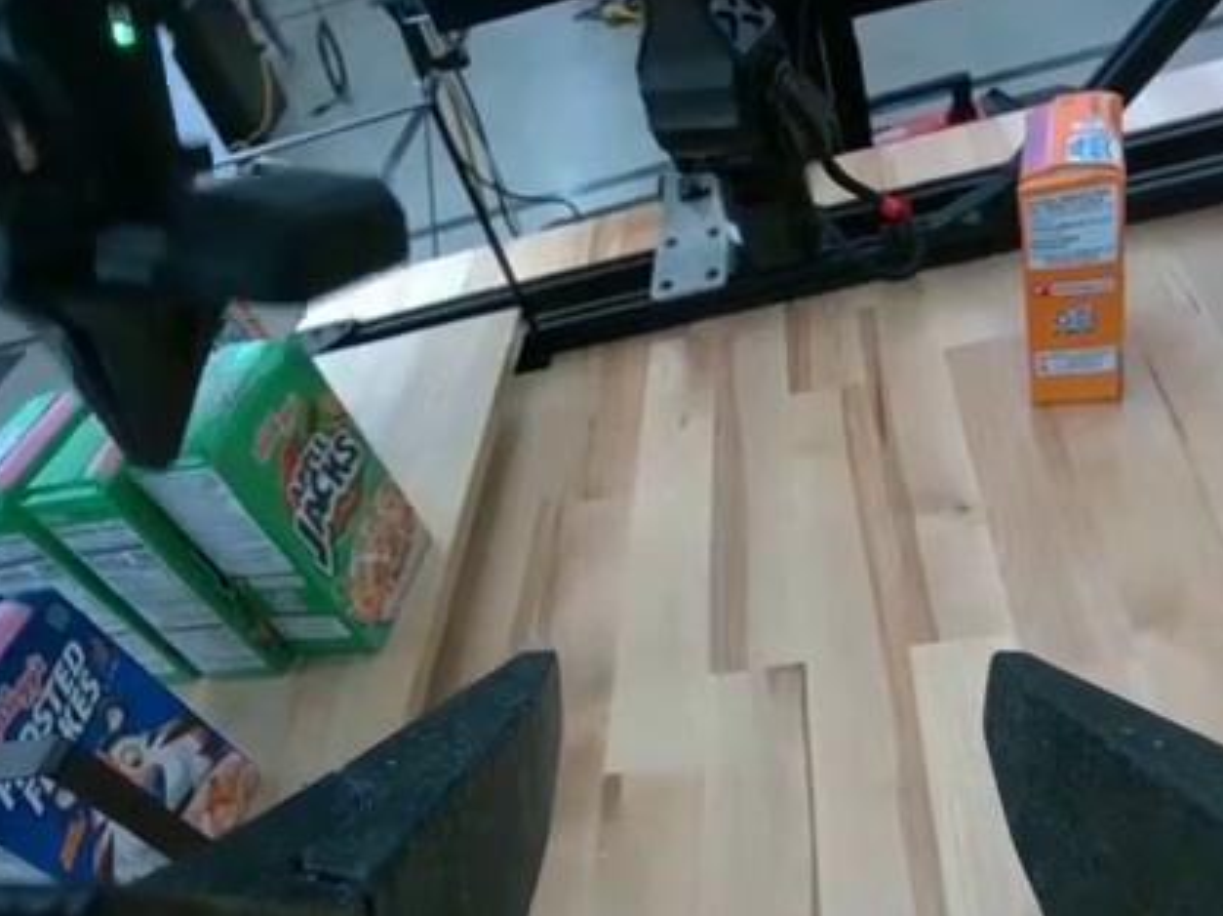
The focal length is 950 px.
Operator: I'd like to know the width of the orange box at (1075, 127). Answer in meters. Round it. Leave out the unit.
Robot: 0.04
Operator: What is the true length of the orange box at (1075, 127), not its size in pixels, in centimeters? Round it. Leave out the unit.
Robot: 14
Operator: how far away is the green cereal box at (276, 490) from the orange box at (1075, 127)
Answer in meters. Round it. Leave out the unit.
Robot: 0.37
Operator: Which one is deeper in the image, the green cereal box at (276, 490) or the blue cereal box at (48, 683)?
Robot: green cereal box
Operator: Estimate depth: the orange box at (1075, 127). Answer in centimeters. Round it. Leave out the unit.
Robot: 41
